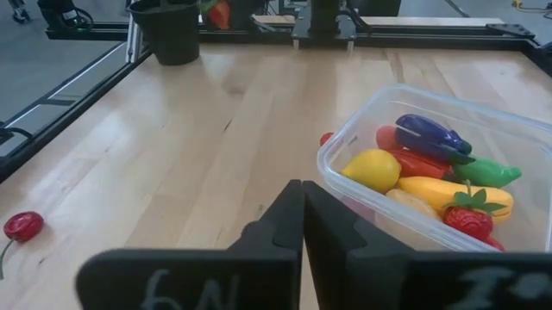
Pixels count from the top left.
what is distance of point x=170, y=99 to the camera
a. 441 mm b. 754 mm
a

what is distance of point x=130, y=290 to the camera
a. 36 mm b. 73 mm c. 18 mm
a

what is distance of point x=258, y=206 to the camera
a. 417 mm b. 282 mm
b

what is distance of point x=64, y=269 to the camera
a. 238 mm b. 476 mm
a

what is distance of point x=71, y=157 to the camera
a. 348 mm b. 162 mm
a

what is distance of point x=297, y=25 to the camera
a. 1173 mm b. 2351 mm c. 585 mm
c

